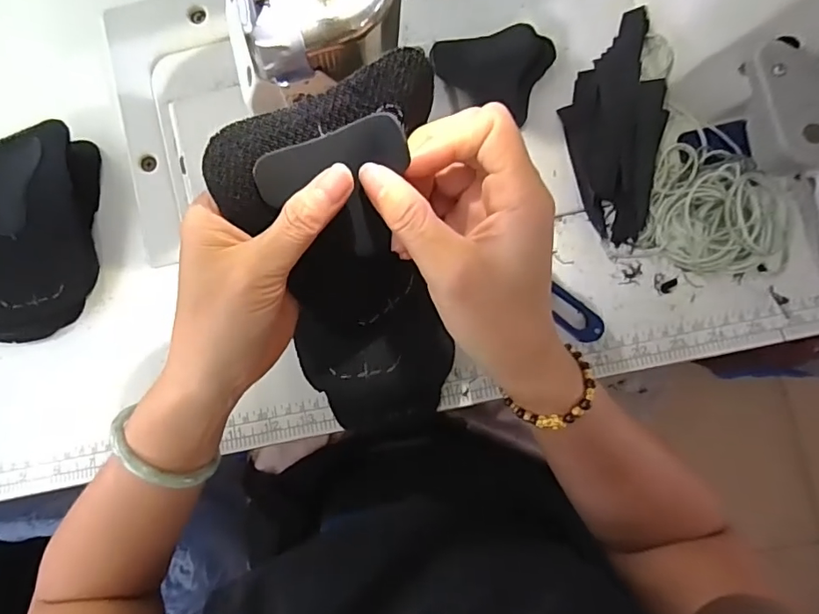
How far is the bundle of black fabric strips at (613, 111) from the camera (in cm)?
35.8
